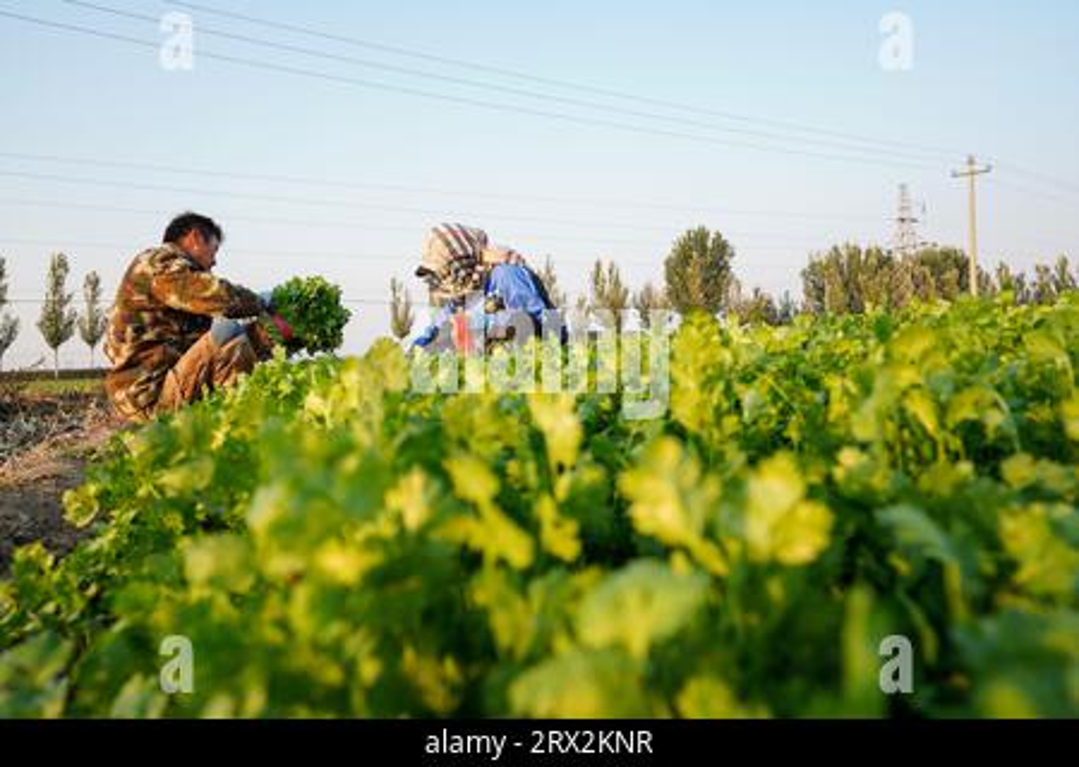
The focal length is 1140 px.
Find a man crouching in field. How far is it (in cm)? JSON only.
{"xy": [181, 324], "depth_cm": 481.9}
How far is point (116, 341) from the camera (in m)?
4.659
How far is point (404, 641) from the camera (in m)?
1.970
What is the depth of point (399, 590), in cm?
195.0
